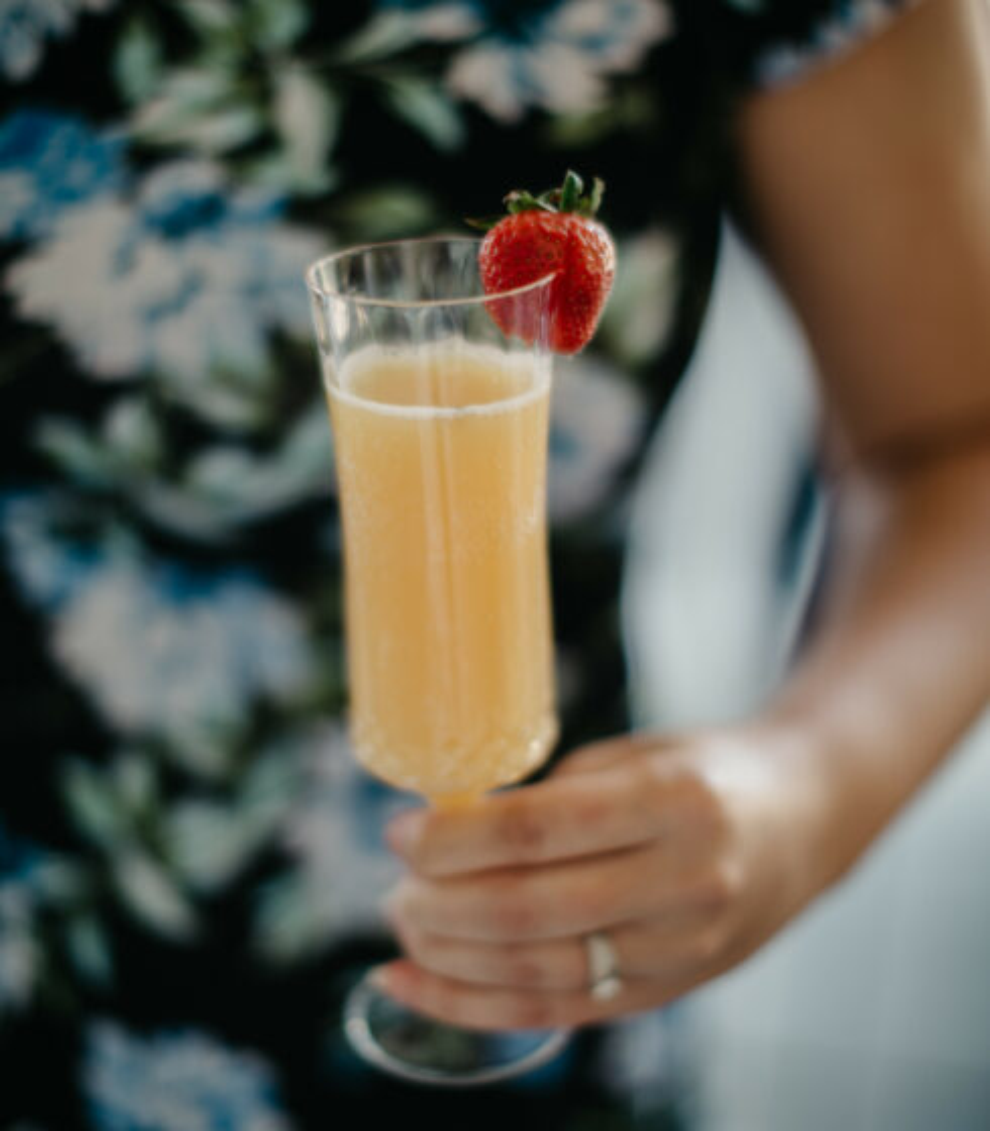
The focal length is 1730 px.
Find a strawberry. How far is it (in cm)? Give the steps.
Position in the image: (546, 253)
Endpoints: (550, 190), (556, 352)
Size in the image = √((556 − 550)² + (352 − 190)²) = 162 px
True size ≈ 3.5 cm
Depth = focal length × true size / size in the image = 1730 × 3.5 / 162 = 37.4 cm
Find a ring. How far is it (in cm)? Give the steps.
Position in the image: (603, 966)
Endpoints: (597, 932), (607, 1000)
Size in the image = √((607 − 597)² + (1000 − 932)²) = 69 px
True size ≈ 1.6 cm
Depth = focal length × true size / size in the image = 1730 × 1.6 / 69 = 40.1 cm
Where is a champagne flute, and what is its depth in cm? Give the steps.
Position in the image: (441, 564)
Endpoints: (435, 237), (459, 1079)
Size in the image = √((459 − 435)² + (1079 − 237)²) = 842 px
True size ≈ 20.2 cm
Depth = focal length × true size / size in the image = 1730 × 20.2 / 842 = 41.5 cm
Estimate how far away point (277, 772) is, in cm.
47.9
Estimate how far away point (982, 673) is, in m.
0.465
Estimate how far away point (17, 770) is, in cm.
47.5
